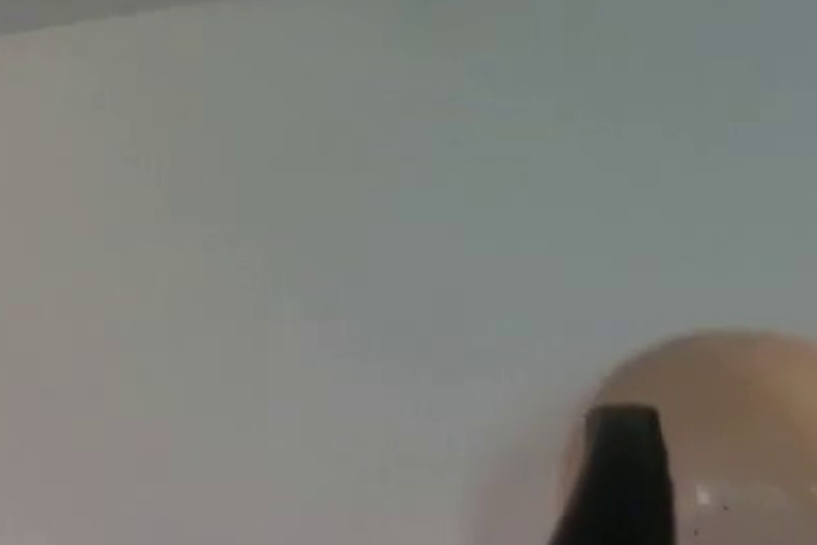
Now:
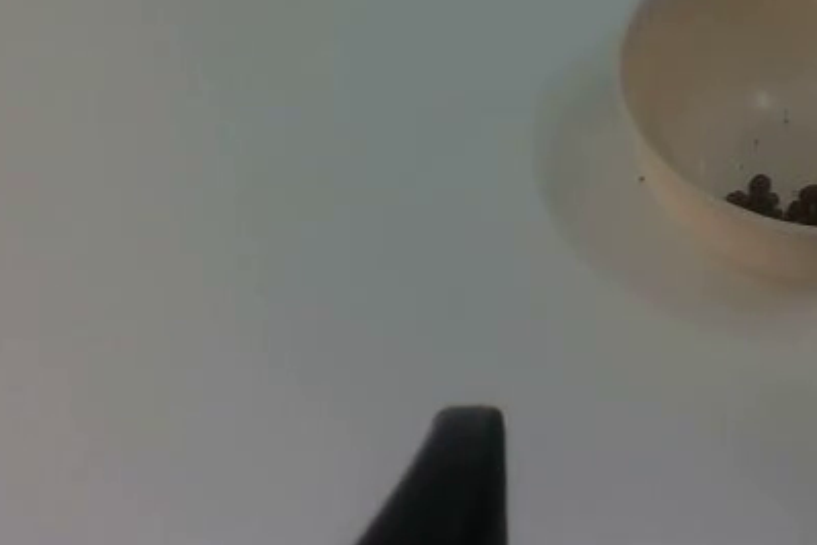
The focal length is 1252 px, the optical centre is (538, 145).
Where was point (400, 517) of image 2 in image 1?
on the gripper
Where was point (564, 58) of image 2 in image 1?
[503, 417]
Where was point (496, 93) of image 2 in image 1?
[431, 458]
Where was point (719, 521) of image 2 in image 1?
out of view
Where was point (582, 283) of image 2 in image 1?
out of view
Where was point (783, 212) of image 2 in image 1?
out of view
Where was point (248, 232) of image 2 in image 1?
out of view
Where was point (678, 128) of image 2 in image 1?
hidden
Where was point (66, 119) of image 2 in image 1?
out of view
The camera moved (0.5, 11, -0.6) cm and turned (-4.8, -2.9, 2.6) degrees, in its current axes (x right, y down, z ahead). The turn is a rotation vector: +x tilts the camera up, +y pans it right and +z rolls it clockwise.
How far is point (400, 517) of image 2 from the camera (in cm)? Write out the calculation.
In image 1: it moves with the camera, so can't triangulate
Depth ≈ 9.5 cm
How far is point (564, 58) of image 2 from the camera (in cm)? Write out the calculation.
In image 1: (503, 417)
Lens distortion: small
Corrected for the turn = (503, 417) rotated by (4.8, 2.9, -2.6) degrees = (576, 309)
Shift in y = 309 - 58 = 251 px
Pixels from centre = 309 - 145 = 164 px
Depth = (focal length · move down - pixels from centre · move ahead) / shift = (1252 · 11 - 164 · (-0.6)) / 251 = (13772 - (-98.4)) / 251 = 13870.4 / 251 = 55.3 cm
